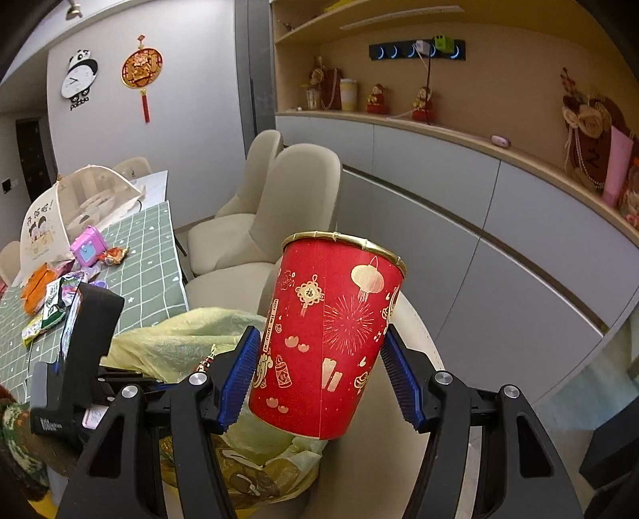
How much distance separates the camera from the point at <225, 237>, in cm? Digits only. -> 108.5
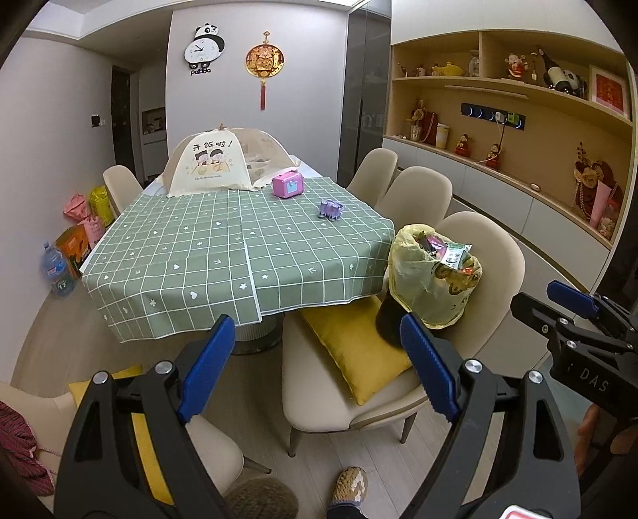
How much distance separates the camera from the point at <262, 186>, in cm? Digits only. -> 93.0
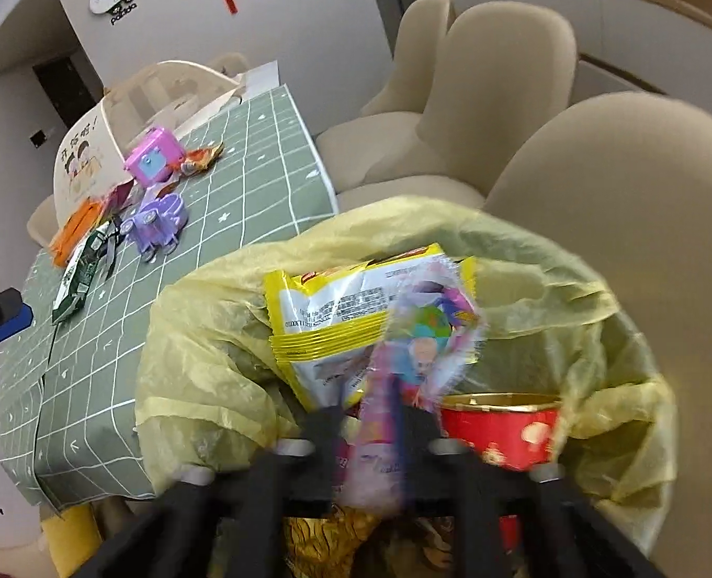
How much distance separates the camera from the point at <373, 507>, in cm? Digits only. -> 8.3
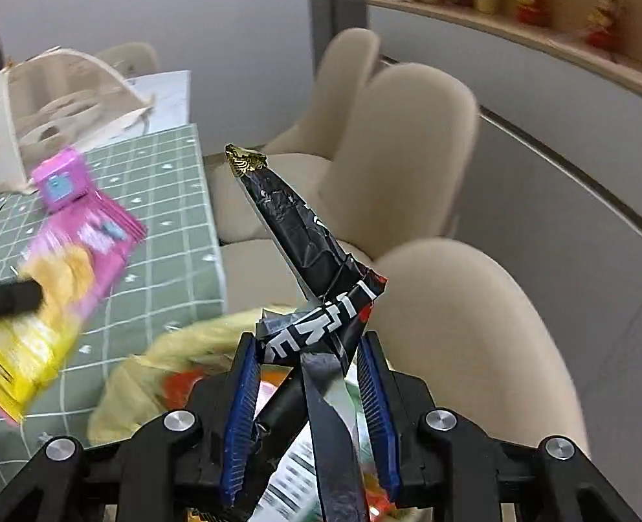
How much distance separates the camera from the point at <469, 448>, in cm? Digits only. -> 6.9
